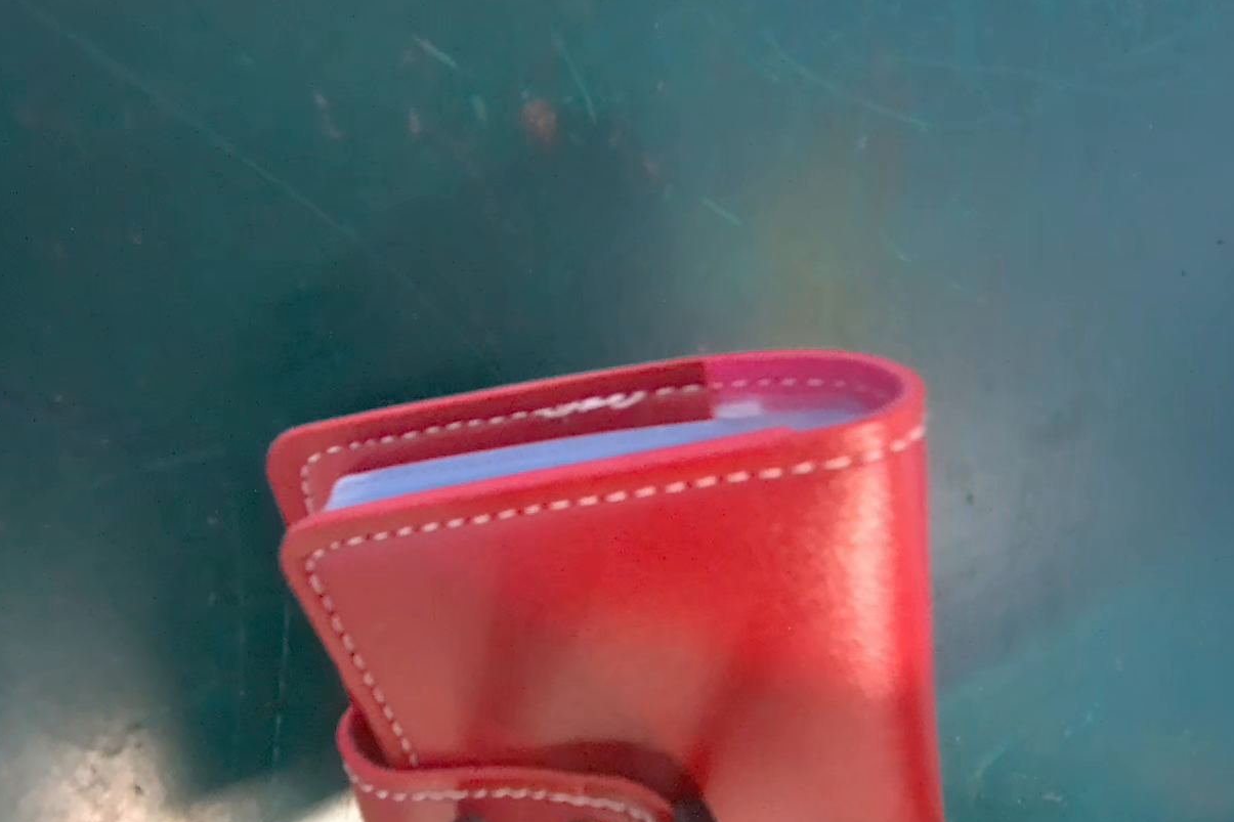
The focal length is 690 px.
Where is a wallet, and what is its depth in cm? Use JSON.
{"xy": [607, 572], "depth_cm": 7.4}
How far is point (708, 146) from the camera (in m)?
0.11
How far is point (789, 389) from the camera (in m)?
0.08
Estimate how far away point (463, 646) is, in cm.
7.9
